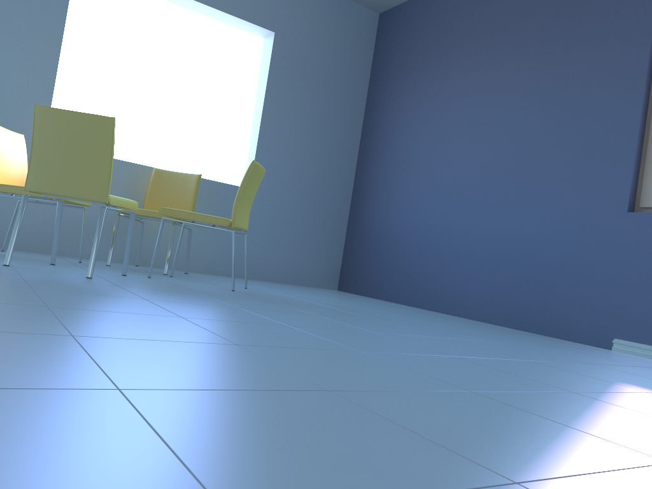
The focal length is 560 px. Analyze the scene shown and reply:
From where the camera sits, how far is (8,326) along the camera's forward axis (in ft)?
3.61

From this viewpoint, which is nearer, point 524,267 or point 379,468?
point 379,468

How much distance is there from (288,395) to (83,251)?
3335 millimetres

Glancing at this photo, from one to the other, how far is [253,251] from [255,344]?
3.20 metres

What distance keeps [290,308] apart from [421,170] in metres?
2.19

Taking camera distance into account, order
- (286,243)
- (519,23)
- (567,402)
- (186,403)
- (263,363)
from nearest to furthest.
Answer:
(186,403)
(263,363)
(567,402)
(519,23)
(286,243)

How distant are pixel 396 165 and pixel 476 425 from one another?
3.77 metres

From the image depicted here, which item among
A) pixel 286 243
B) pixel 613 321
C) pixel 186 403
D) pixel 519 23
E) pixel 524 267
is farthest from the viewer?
pixel 286 243

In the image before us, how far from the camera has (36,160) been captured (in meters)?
2.45

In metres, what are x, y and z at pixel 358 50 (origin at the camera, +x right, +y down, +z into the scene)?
(0.28, -1.70, 4.95)

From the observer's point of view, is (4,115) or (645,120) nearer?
(645,120)

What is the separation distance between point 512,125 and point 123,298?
2729 millimetres

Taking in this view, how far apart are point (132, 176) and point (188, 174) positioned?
0.40m

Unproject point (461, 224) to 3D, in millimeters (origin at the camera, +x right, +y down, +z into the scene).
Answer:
(924, -137, 3855)

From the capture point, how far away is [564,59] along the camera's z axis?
3361 mm

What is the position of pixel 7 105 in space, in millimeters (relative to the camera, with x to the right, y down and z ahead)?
(-1993, -870, 3532)

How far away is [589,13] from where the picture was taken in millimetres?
3262

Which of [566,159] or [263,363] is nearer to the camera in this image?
[263,363]

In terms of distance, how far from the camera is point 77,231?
149 inches

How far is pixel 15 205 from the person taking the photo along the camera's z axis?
11.8ft

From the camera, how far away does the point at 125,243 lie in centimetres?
396

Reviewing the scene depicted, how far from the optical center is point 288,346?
1.38m

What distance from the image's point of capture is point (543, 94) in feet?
11.3
